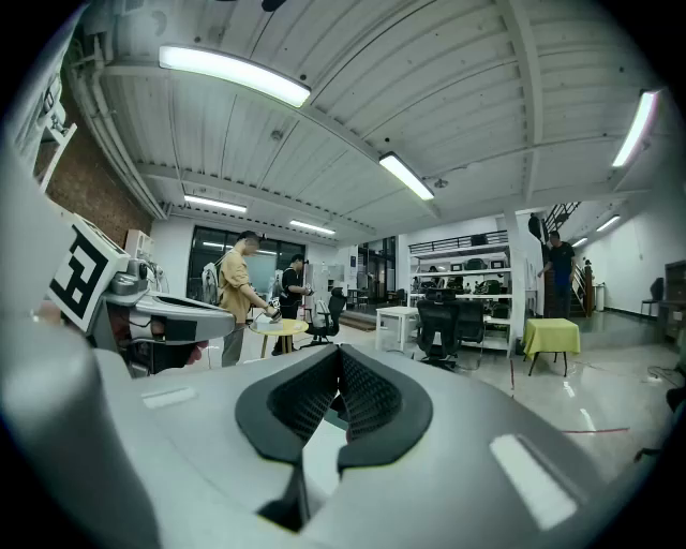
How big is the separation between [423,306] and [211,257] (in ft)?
17.551

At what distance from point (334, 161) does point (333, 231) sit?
223.9cm

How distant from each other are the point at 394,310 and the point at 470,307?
4.113ft

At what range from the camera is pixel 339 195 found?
303.9 cm

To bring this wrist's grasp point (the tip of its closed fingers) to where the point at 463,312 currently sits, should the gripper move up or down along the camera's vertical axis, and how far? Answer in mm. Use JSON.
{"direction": "down", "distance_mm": 572}

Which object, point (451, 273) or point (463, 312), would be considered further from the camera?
point (451, 273)

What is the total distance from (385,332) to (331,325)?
1.776 m

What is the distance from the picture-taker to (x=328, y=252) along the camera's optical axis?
5.711m

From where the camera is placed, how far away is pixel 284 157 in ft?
6.511

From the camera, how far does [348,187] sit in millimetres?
2752

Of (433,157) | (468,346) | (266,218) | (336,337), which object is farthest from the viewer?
(266,218)

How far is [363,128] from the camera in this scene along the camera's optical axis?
4.933 feet

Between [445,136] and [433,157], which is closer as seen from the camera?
[445,136]

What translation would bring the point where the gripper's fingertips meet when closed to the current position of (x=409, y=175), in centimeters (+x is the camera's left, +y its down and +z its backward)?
(-87.0, -123.4, -168.0)

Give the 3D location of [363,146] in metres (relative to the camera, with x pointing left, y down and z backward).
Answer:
(-0.268, -1.466, -1.658)

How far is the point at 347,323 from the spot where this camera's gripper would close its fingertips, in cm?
462.3

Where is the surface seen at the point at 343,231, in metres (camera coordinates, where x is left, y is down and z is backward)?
(-0.062, -1.149, -4.819)

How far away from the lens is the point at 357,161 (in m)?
2.080

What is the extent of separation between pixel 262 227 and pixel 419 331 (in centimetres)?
484.4

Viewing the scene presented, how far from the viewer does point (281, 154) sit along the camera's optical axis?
6.368 feet

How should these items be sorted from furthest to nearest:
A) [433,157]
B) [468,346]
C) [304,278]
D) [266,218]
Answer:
1. [304,278]
2. [266,218]
3. [468,346]
4. [433,157]

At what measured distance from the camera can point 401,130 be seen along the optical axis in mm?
1477

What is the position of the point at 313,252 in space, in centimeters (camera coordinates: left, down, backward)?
(93.2, -55.0, -532.8)

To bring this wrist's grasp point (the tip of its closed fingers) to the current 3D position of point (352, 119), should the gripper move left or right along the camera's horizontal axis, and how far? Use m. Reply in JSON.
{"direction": "right", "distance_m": 0.124}

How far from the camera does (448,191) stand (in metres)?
2.528

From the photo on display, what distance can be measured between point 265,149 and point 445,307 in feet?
9.943

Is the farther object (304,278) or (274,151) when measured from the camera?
(304,278)
